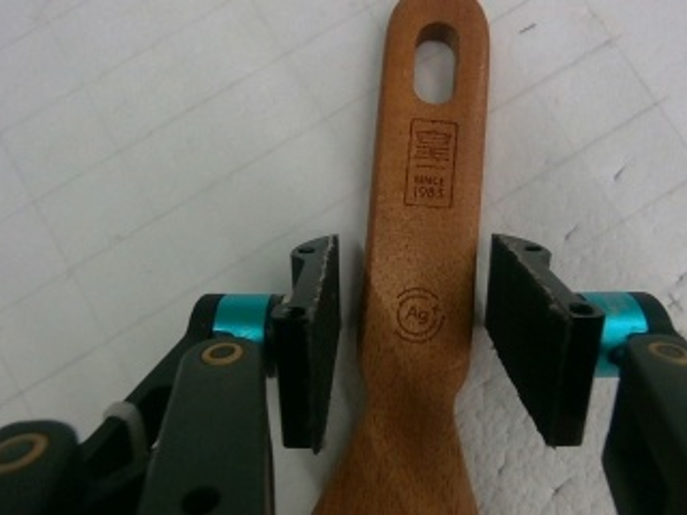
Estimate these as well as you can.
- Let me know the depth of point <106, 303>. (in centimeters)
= 11.3
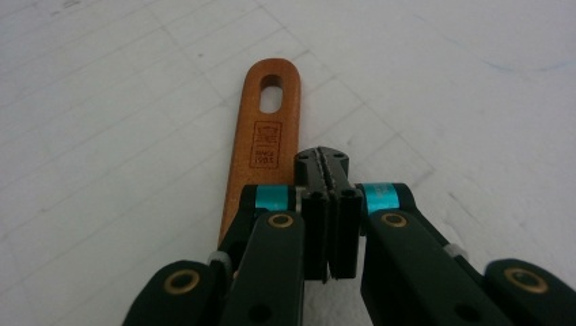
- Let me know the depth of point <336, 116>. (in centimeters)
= 12.5
